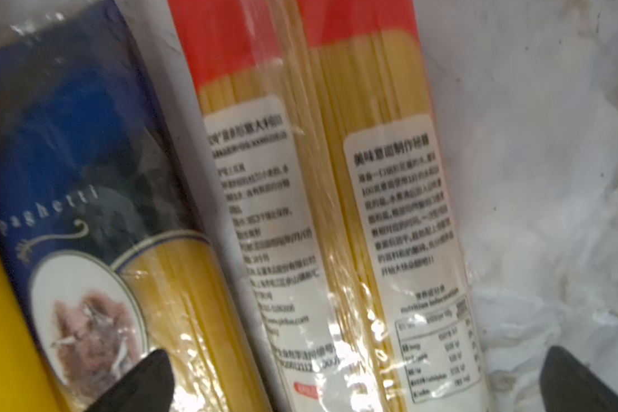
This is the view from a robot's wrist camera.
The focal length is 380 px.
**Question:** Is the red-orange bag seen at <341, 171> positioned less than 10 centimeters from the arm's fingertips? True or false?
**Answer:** True.

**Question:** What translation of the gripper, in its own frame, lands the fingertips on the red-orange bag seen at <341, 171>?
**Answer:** Left by 0.7 centimeters, up by 2.4 centimeters and forward by 5.3 centimeters.

